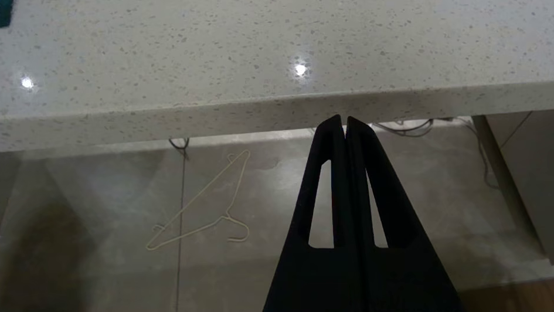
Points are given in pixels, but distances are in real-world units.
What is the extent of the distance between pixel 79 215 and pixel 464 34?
116.2cm

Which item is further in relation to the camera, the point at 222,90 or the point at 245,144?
the point at 245,144

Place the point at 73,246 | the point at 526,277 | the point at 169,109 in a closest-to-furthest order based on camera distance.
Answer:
the point at 169,109 < the point at 526,277 < the point at 73,246

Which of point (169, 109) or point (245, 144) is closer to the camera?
point (169, 109)

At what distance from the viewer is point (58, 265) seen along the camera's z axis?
3.641 feet

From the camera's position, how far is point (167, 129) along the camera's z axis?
27.8 cm

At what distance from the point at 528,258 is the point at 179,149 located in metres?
1.08

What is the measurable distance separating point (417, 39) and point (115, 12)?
0.797 ft

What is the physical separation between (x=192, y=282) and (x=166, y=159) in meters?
0.38

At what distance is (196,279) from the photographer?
106.1 centimetres

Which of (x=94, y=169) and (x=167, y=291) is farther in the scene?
(x=94, y=169)

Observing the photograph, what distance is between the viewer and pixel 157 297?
1051 mm

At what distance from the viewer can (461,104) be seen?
11.20 inches

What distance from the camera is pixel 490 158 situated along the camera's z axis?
45.22 inches

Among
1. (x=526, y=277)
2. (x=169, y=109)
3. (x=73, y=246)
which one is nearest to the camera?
(x=169, y=109)

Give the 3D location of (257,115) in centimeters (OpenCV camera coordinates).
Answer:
(-1.3, -2.9, 28.0)

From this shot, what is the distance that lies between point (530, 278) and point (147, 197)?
1116 millimetres

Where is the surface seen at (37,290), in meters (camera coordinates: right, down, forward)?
(-0.636, 0.360, 1.086)

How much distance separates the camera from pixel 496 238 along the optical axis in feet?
3.42

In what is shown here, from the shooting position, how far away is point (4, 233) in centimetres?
116.1

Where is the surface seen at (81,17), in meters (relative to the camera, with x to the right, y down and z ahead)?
(-0.152, -0.108, 0.312)

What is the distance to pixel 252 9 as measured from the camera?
0.32m

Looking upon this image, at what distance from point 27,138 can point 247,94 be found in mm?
150
